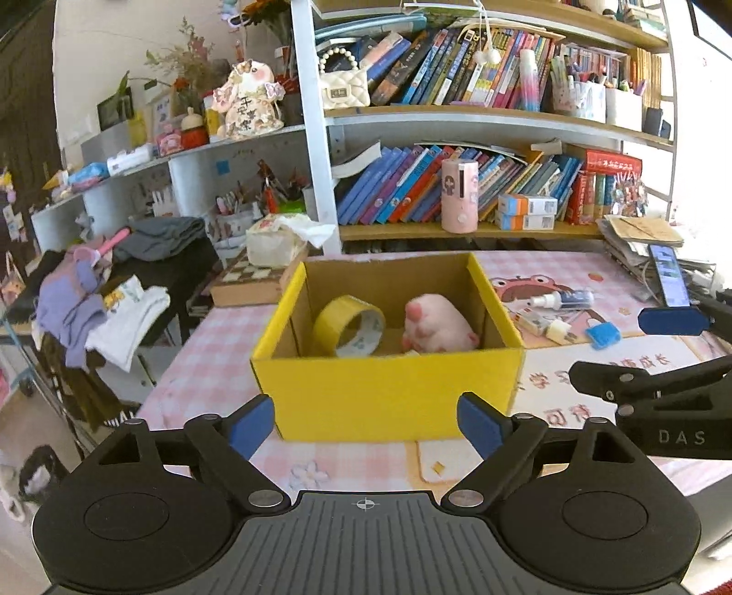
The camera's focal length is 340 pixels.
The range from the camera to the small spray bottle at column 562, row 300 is 500mm.
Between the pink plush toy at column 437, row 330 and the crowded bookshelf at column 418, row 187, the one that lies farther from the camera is the crowded bookshelf.
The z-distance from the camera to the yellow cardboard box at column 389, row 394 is 298mm.
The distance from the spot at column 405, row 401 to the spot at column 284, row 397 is 112mm.
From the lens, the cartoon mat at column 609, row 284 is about 582mm away.
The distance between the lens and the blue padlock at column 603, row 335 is 432mm.
